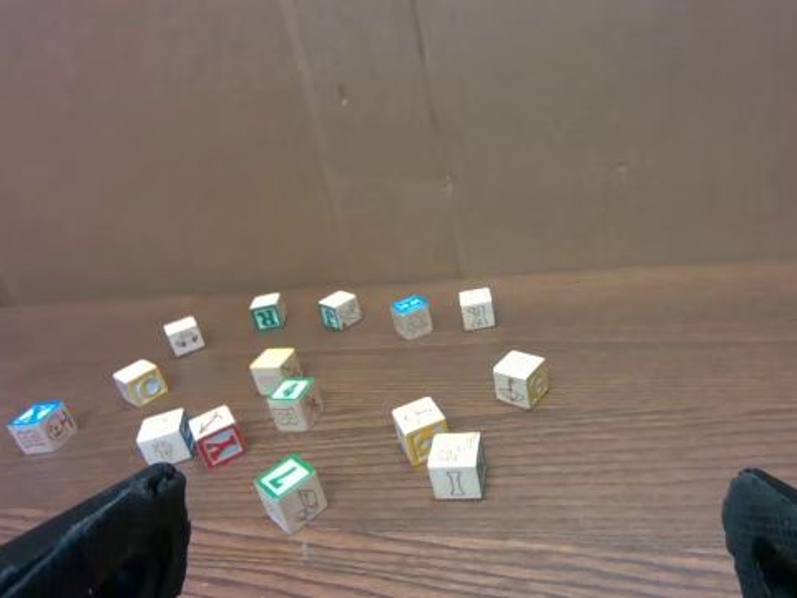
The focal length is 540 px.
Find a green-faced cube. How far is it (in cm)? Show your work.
Position in the image: (294, 401)
Edge pixels: (286, 379), (305, 430)
Size in pixels = √((305 - 286)² + (430 - 379)²) = 54 px
True size ≈ 4.4 cm
Depth = focal length · true size / size in pixels = 540 · 4.4 / 54 = 44.0 cm
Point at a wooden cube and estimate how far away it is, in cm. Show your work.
Position in the image: (286, 484)
Edge pixels: (274, 467), (310, 519)
Size in pixels = √((310 - 274)² + (519 - 467)²) = 63 px
True size ≈ 4.0 cm
Depth = focal length · true size / size in pixels = 540 · 4.0 / 63 = 34.3 cm
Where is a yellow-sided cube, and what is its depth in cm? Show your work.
Position in the image: (419, 421)
Edge pixels: (400, 439), (443, 418)
Size in pixels = √((443 - 400)² + (439 - 418)²) = 48 px
True size ≈ 3.2 cm
Depth = focal length · true size / size in pixels = 540 · 3.2 / 48 = 36.0 cm
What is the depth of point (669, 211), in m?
0.58
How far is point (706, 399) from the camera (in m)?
0.39
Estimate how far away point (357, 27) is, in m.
0.56
